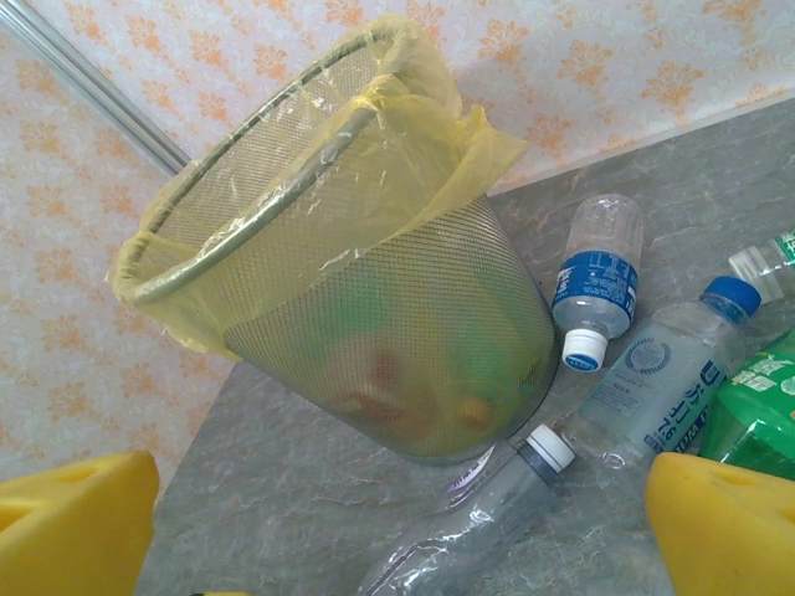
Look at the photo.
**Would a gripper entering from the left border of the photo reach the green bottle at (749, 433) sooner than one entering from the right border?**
no

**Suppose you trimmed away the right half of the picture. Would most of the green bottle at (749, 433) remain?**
no

